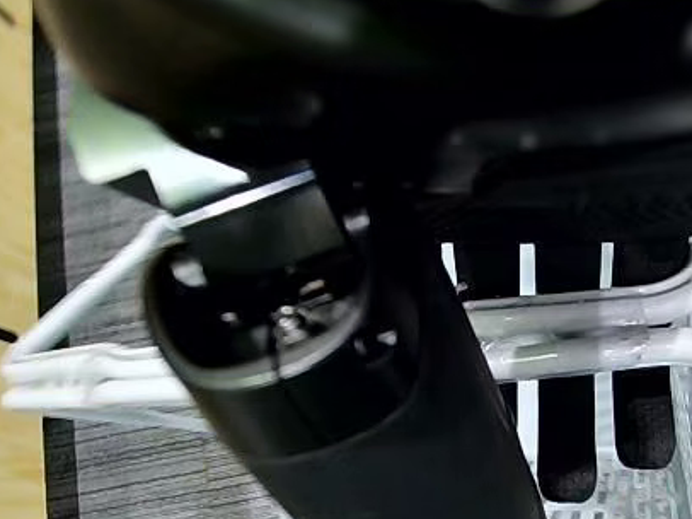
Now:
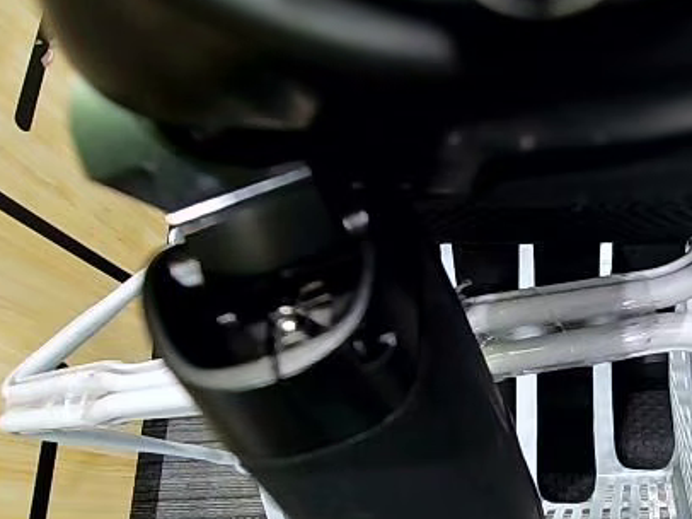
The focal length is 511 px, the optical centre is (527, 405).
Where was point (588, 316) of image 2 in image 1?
moved
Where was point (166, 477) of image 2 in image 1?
out of view
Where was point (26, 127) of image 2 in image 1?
out of view
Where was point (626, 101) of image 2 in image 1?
on the gripper
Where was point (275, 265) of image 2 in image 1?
on the gripper
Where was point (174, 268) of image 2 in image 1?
on the gripper
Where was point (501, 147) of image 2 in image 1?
on the gripper
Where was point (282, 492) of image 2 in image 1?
on the gripper
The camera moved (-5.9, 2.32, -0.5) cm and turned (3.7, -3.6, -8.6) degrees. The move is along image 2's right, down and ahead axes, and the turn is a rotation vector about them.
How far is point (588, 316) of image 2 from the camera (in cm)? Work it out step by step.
In image 1: it moved, so can't triangulate
Depth ~ 12.1 cm
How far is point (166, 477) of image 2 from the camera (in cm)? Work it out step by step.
In image 1: out of view, so can't triangulate
Depth ~ 66.2 cm
